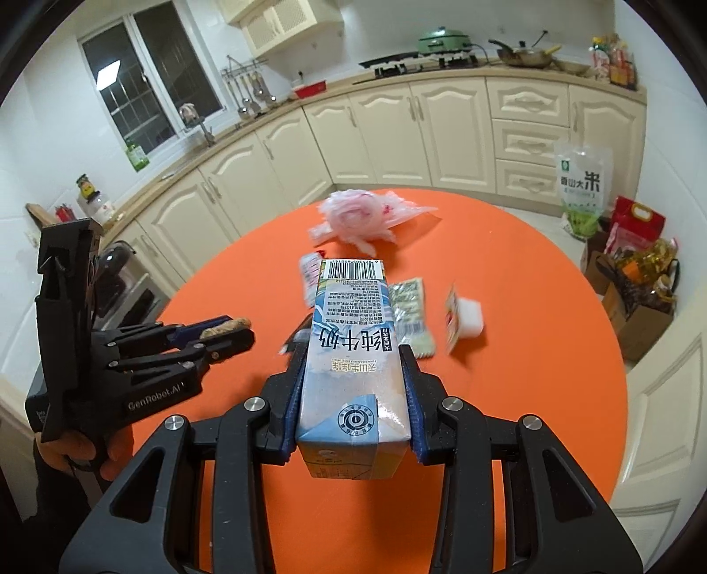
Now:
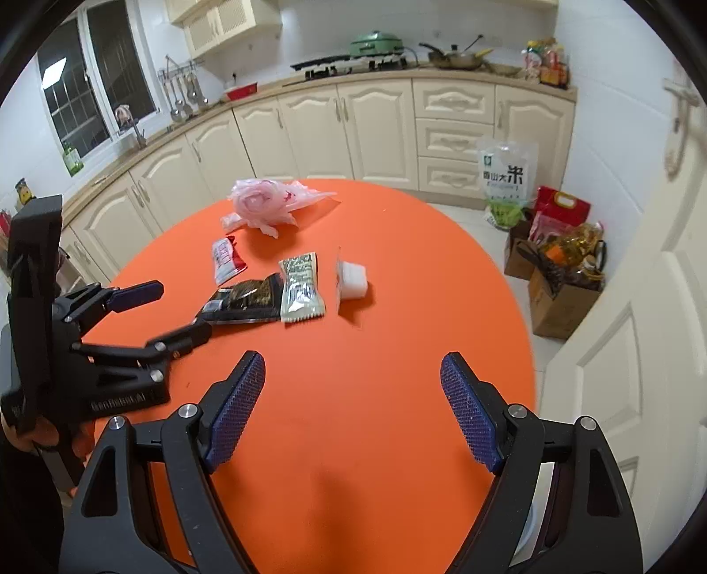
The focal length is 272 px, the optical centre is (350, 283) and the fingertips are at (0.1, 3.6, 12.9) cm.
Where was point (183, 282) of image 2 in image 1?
[266, 298]
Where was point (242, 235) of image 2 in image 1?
[333, 249]
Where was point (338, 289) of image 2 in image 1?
[450, 327]
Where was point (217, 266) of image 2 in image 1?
[307, 286]
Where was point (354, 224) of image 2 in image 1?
[459, 246]
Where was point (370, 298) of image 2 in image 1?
[483, 337]
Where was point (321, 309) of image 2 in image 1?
[431, 348]
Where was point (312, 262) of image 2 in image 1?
[419, 291]
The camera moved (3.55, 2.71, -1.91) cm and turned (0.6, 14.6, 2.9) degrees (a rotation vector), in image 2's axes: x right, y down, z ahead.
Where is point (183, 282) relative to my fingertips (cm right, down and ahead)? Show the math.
Same point in image 1: (266, 298)
Lens distortion: significant, but it mostly cancels in the depth
Corrected for the turn = (266, 298) rotated by (-0.6, -14.6, -2.9) degrees = (183, 310)
Disparity in y = 310 - 282 = 28 px
Pixels from centre = 310 - 283 = 27 px
Depth = (focal length × move down - pixels from centre × move ahead) / disparity = (272 × 2.71 - 27 × (-1.91)) / 28 = (737.12 - (-51.57)) / 28 = 788.69 / 28 = 28.2 cm
Right of the camera ≈ -20.1 cm
Down from the camera ≈ -0.1 cm
From the fingertips = (right, down, depth) - fingertips = (-20.1, -0.1, 28.2) - (0.1, 3.6, 12.9) = (-20.2, -3.7, 15.3) cm
Between the fingers? no
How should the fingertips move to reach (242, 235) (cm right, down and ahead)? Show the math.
Same point in image 1: (333, 249)
Lens distortion: too large to triangulate
Depth ≈ 31.9 cm
Right of the camera ≈ -13.6 cm
Down from the camera ≈ -6.1 cm
From the fingertips = (right, down, depth) - fingertips = (-13.6, -6.1, 31.9) - (0.1, 3.6, 12.9) = (-13.7, -9.7, 19.0) cm
Between the fingers? no
